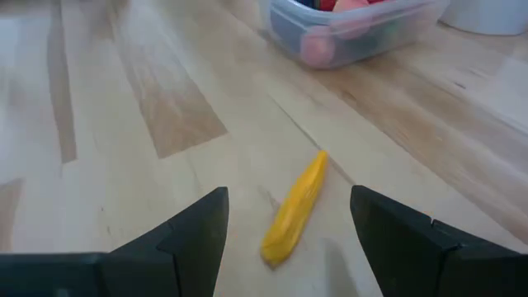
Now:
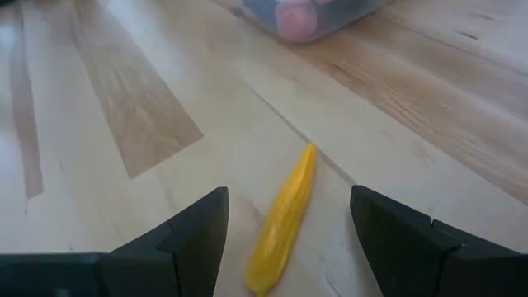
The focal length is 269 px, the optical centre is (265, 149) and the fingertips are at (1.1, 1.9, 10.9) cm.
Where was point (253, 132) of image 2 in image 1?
[272, 135]
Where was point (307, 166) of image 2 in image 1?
[320, 167]
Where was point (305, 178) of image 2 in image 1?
[317, 177]
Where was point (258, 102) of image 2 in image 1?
[278, 112]
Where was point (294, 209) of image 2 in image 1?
[305, 201]
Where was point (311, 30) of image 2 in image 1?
[329, 59]
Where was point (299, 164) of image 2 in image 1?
[313, 165]
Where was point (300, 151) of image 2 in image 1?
[313, 155]
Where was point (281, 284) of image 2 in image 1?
[292, 256]
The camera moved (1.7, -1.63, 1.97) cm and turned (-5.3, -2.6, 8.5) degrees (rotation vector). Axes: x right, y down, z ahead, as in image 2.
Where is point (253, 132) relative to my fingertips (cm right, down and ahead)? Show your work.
Same point in image 1: (272, 135)
Lens distortion: small
Corrected for the turn = (272, 135) rotated by (5.3, 2.6, -8.5) degrees = (280, 108)
Parallax in x = 280 - 253 = 27 px
Pixels from centre = 280 - 265 = 15 px
Depth = (focal length × move right - pixels from centre × move ahead) / parallax = (269 × 1.7 - 15 × 1.97) / 27 = (457.3 - 29.55) / 27 = 427.75 / 27 = 15.8 cm
Right of the camera = (x - centre x) × depth / focal length = (253 - 265) × 15.8 / 269 = -0.7 cm
Down from the camera = (y - centre y) × depth / focal length = (132 - 149) × 15.8 / 269 = -1.0 cm
From the fingertips = (right, down, depth) - fingertips = (-0.7, -1.0, 15.8) - (1.1, 1.9, 10.9) = (-1.8, -2.9, 4.9) cm
Is that point where the fingertips would close? no
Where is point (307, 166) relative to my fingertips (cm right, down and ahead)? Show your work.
Same point in image 1: (320, 167)
Lens distortion: small
Corrected for the turn = (320, 167) rotated by (5.3, 2.6, -8.5) degrees = (333, 133)
Parallax in y = 133 - 166 = -33 px
Pixels from centre = 133 - 149 = -16 px
Depth = (focal length × move down - pixels from centre × move ahead) / parallax = (269 × (-1.63) - (-16) × 1.97) / (-33) = (-438.47 - (-31.52)) / (-33) = -406.95 / (-33) = 12.3 cm
Right of the camera = (x - centre x) × depth / focal length = (307 - 265) × 12.3 / 269 = 1.9 cm
Down from the camera = (y - centre y) × depth / focal length = (166 - 149) × 12.3 / 269 = 0.8 cm
From the fingertips = (right, down, depth) - fingertips = (1.9, 0.8, 12.3) - (1.1, 1.9, 10.9) = (0.8, -1.1, 1.4) cm
Is that point where the fingertips would close? no
